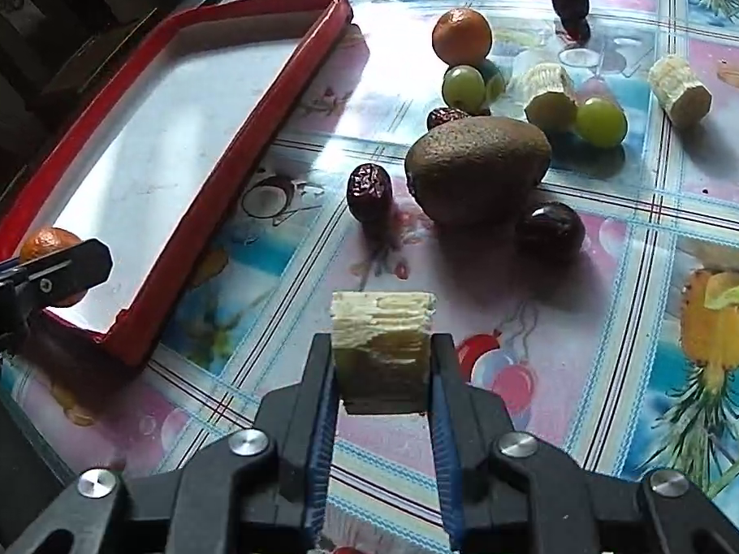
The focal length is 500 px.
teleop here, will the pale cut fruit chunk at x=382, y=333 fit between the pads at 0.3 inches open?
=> No
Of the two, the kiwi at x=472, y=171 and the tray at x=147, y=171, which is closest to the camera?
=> The kiwi
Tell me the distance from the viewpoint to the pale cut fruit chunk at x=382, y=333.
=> Approx. 4.1 inches
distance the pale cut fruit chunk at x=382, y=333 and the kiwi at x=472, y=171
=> Approx. 4.1 inches
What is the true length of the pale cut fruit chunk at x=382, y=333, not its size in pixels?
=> Approx. 1.1 inches
